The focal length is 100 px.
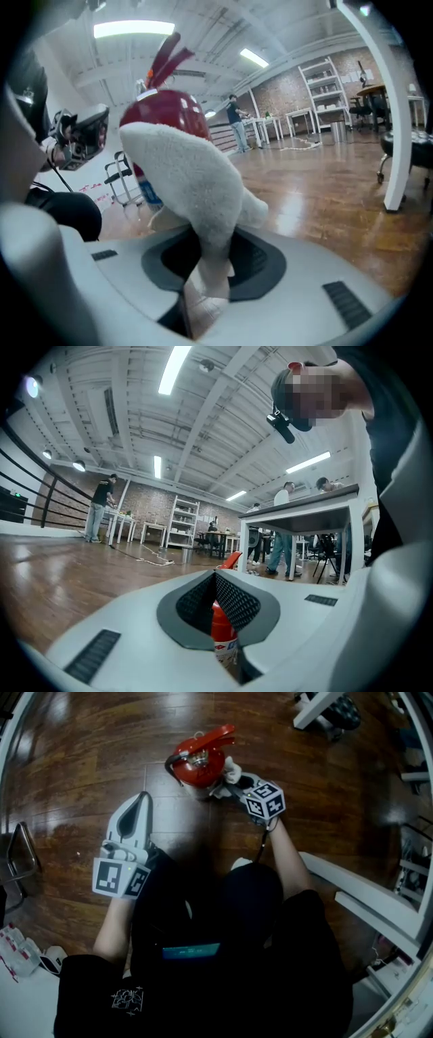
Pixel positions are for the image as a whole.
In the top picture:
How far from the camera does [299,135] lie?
2717mm

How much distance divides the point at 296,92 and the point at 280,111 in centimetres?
91.4

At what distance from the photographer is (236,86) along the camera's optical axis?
3.56 m

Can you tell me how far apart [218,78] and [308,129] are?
373.7 centimetres

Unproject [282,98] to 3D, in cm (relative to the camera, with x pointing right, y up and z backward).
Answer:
(241.2, 271.8, -285.4)

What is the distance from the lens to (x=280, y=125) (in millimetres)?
3165

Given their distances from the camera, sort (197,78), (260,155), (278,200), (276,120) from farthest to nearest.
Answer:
(276,120), (197,78), (260,155), (278,200)

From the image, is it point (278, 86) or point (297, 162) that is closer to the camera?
point (297, 162)

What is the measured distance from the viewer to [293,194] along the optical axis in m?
0.46

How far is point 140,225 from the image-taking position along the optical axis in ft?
2.01

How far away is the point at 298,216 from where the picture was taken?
321mm

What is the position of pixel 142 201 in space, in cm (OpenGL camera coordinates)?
(-94.9, -37.3, -112.8)

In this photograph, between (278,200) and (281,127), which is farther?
(281,127)

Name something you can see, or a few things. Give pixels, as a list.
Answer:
- cloth (189, 176)

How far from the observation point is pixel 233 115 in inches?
99.62

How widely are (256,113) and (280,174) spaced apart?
4293mm

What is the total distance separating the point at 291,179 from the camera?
23.33 inches

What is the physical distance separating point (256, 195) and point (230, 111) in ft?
8.83
